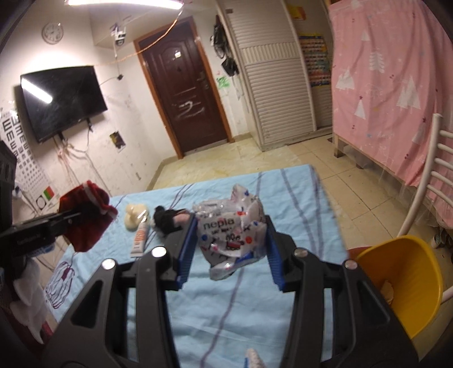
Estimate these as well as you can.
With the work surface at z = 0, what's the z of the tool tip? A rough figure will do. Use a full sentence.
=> The fingertips are 3 inches off the work surface.
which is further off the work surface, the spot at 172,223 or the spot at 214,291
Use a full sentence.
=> Of the spot at 172,223 and the spot at 214,291, the spot at 172,223 is higher.
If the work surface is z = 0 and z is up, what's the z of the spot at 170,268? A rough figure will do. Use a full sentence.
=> The spot at 170,268 is 5 inches above the work surface.
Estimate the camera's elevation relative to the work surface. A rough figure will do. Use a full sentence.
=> The camera is 7 inches above the work surface.
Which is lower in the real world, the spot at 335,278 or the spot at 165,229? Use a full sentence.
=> The one that's lower is the spot at 165,229.
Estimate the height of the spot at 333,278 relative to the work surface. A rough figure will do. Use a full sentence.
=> The spot at 333,278 is 4 inches above the work surface.
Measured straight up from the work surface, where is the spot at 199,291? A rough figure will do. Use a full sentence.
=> Measured up from the work surface, the spot at 199,291 is at 0 inches.
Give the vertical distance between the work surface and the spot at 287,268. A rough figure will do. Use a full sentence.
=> Relative to the work surface, the height of the spot at 287,268 is 4 inches.
